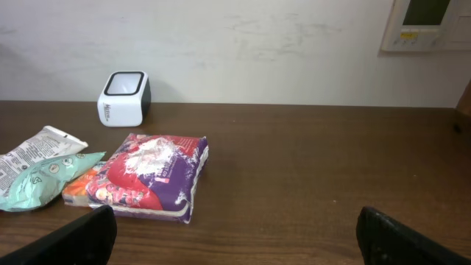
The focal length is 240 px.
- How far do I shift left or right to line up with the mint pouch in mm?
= 238 to the left
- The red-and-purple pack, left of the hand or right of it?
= left
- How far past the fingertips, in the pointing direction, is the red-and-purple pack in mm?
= 152
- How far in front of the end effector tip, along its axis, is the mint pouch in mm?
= 164
